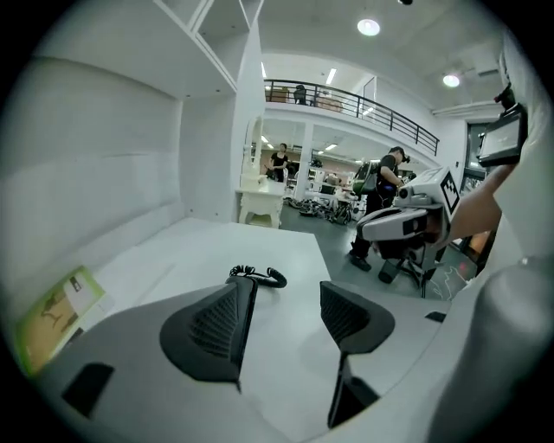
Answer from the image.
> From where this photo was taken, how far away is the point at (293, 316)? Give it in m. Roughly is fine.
0.20 meters
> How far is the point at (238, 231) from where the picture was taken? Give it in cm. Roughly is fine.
47 centimeters
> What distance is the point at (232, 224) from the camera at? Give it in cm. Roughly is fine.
52 centimeters
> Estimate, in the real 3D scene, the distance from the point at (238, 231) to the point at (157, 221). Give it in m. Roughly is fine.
0.31 meters
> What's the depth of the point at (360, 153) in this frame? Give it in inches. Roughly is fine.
154 inches
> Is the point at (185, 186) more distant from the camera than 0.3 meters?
Yes
